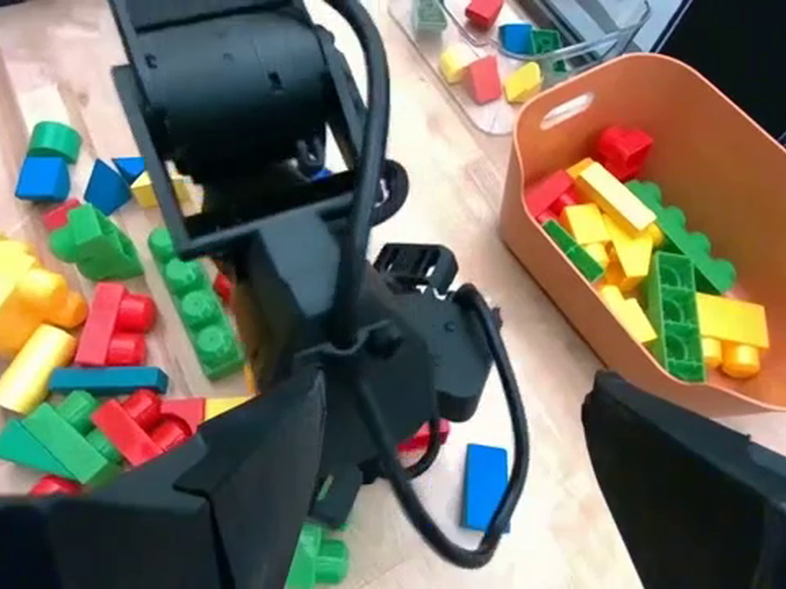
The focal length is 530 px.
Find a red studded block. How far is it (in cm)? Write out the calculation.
Pixel: (113, 346)
Endpoints: (109, 364), (126, 289)
Apparent span = sqrt((126 - 109)^2 + (364 - 289)^2) = 77 px
Real span: about 5.7 cm
Depth = focal length * real span / apparent span = 530 * 5.7 / 77 = 39.2 cm
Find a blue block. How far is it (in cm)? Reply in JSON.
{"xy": [43, 182], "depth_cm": 42.9}
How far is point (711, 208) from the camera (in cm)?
46.4
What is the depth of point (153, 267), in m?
0.433
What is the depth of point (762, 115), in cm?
141.1
